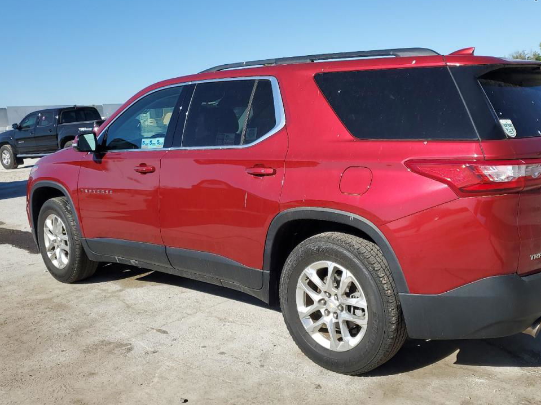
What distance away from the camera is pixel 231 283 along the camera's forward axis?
4.34 m

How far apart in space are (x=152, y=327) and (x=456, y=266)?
8.24 ft

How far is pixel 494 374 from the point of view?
3.57m

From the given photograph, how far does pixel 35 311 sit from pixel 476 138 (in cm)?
393

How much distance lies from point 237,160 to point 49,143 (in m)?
16.3

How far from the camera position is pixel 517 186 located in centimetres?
296

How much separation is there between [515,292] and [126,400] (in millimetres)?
2214

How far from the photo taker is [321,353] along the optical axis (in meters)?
3.66

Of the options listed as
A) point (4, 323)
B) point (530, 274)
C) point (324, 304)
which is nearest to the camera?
point (530, 274)

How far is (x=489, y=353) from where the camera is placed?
3.86 metres

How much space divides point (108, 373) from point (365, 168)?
2.06 metres

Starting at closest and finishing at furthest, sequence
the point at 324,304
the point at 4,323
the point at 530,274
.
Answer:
the point at 530,274
the point at 324,304
the point at 4,323

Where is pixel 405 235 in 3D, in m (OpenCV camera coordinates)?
(0.71, 0.17, 3.17)

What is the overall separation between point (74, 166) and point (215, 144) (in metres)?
1.90

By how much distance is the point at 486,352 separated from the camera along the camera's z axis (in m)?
3.88

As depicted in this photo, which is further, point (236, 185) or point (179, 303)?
point (179, 303)

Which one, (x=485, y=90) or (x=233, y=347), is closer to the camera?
(x=485, y=90)

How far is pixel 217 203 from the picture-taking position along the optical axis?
13.9ft

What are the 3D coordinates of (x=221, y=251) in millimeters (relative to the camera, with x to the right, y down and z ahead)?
(-343, 345, 4300)

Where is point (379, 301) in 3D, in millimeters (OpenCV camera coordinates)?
(597, 544, 3317)

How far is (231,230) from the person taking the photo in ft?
13.7

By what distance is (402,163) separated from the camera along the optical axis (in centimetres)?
321

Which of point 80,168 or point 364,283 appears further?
point 80,168
